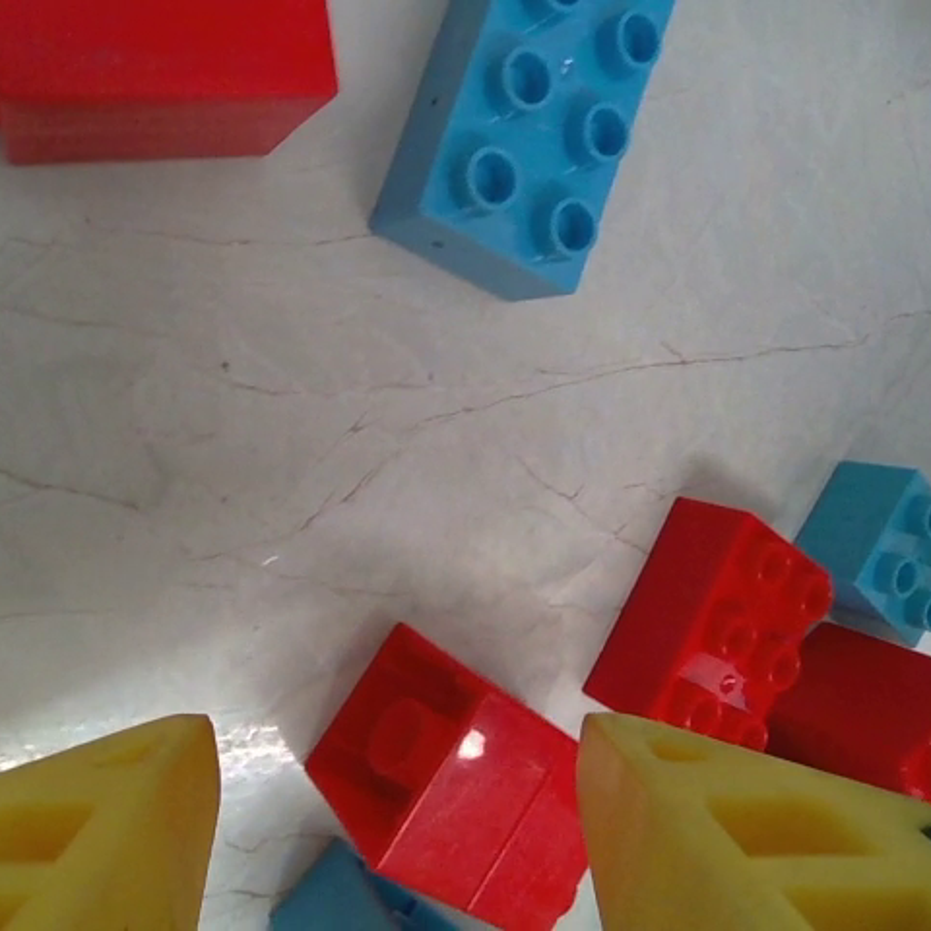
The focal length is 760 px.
Operator: If the two objects were slid sideways until they lined up along the camera's line of sight, which would block the other from view, the red lego at (447, 780) or the blue brick at (891, 544)?
Robot: the red lego
Operator: In this frame rotated by 180 degrees, is the blue brick at (891, 544) to the left or right of the red lego at (447, 780)?
Robot: left
Operator: Splitting the photo into two halves along a vertical line through the gripper, is the blue brick at (891, 544) missing from the left or right part?
Robot: left
